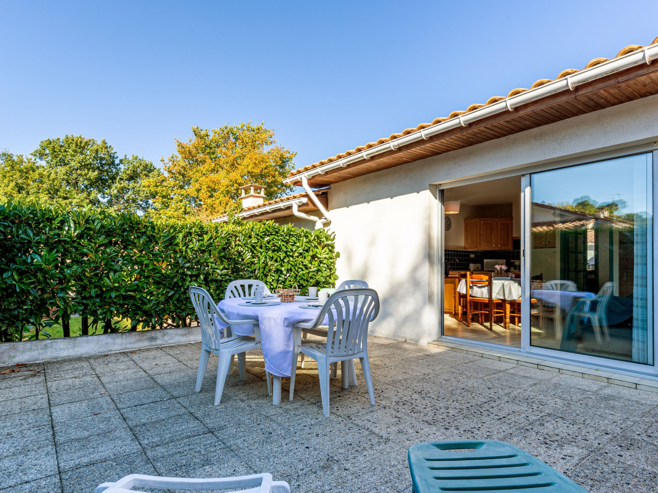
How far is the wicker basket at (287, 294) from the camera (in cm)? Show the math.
Endpoints: (275, 291), (299, 291)
Actual size ≈ 24.1 cm
Size in the image = 299 - 275 = 24 px
Focal length ≈ 380 px
Depth = focal length · actual size / size in the image = 380 · 24.1 / 24 = 381.6 cm
